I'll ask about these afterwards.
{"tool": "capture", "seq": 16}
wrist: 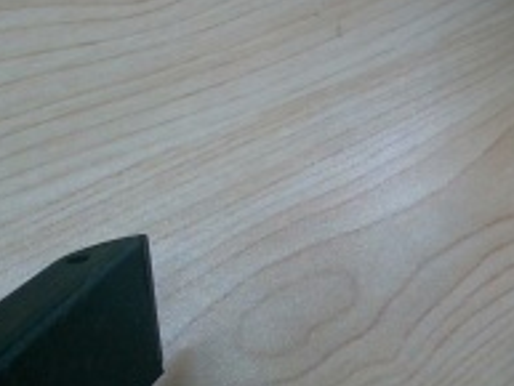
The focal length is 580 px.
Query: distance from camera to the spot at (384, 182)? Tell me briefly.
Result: Approximately 12.6 centimetres.
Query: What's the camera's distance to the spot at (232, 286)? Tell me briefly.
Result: It's roughly 11.4 centimetres from the lens.
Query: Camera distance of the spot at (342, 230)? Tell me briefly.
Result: That's 12.0 centimetres.
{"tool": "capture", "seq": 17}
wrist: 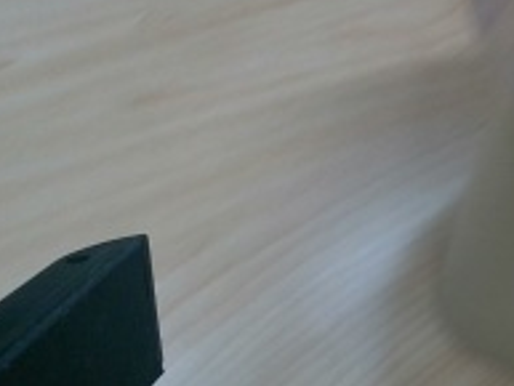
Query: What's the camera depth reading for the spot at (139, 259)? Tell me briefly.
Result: Somewhere near 8.7 centimetres.
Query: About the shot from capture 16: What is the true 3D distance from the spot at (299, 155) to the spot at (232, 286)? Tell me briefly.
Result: Around 3.5 centimetres, point to point.
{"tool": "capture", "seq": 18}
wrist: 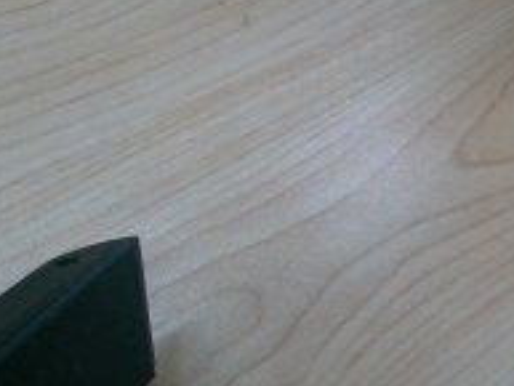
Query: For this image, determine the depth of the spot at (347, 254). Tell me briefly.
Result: 11.2 centimetres.
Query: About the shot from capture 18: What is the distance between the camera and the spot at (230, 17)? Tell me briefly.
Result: Approximately 14.9 centimetres.
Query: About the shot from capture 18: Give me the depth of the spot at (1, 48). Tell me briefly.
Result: About 14.4 centimetres from the camera.
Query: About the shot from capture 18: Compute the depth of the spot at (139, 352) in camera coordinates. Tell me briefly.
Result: Looks like 8.7 centimetres.
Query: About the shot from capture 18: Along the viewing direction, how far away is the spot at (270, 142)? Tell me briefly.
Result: I'd estimate 12.8 centimetres.
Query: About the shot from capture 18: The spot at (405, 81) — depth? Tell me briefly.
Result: Estimated at 13.7 centimetres.
